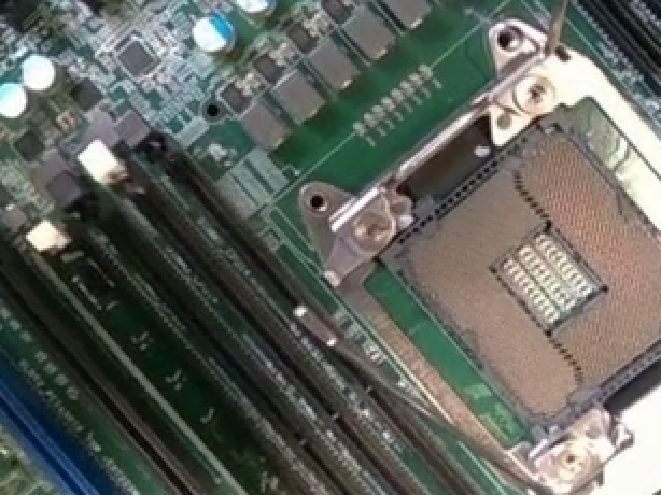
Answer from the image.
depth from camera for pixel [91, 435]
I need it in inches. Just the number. 8.2
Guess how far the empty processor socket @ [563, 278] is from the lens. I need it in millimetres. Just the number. 207
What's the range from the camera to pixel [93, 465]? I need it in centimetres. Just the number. 20.6
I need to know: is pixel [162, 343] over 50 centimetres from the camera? No.
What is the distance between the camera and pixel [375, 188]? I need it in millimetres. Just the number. 197
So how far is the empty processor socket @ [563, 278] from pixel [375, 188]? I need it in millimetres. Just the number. 49
